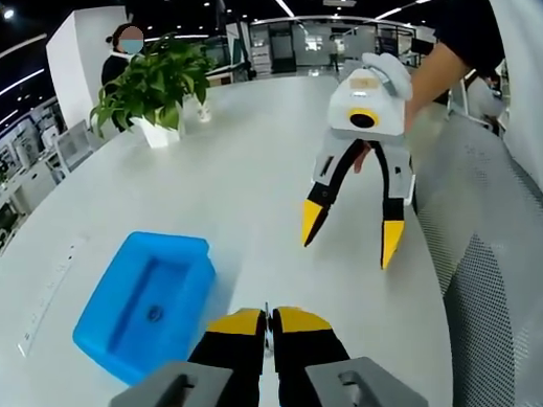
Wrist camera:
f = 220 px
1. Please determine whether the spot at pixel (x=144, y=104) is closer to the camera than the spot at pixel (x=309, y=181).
No.
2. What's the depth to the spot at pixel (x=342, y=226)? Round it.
Measured from the camera, the spot at pixel (x=342, y=226) is 11 inches away.
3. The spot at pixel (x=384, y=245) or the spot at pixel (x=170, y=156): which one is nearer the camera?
Out of the spot at pixel (x=384, y=245) and the spot at pixel (x=170, y=156), closest to the camera is the spot at pixel (x=384, y=245).
